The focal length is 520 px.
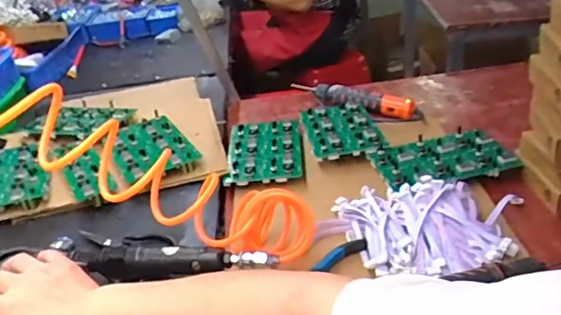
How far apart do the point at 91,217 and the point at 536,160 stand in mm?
701

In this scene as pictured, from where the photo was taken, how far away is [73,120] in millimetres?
1070

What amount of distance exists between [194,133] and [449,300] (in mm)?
775

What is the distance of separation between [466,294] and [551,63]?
535mm

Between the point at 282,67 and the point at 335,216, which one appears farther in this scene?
the point at 282,67

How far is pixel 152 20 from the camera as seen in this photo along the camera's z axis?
1.850m

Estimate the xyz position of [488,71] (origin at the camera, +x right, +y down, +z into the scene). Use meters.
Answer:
(0.560, -0.232, 1.388)

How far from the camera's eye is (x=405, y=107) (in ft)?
3.659

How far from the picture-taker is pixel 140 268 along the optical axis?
64.9 centimetres

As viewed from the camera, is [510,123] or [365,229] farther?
[510,123]

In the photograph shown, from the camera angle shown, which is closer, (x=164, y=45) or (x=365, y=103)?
(x=365, y=103)

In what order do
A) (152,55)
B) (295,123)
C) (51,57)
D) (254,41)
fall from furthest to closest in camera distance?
1. (254,41)
2. (152,55)
3. (51,57)
4. (295,123)

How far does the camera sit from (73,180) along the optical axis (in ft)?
2.732

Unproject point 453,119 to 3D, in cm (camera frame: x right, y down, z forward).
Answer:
(36.5, -8.0, 108.8)

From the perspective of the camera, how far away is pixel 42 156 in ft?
1.909

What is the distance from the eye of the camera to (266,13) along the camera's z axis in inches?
99.21

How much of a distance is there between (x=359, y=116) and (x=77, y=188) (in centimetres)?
55.4

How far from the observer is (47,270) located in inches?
18.32

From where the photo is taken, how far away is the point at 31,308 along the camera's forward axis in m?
0.429

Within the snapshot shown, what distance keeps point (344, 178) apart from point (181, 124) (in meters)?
0.373

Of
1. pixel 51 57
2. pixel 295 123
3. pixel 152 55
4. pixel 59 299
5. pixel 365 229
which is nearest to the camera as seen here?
pixel 59 299

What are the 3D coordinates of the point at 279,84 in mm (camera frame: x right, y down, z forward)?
(-7, -366, 2590)

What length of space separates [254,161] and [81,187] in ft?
0.955
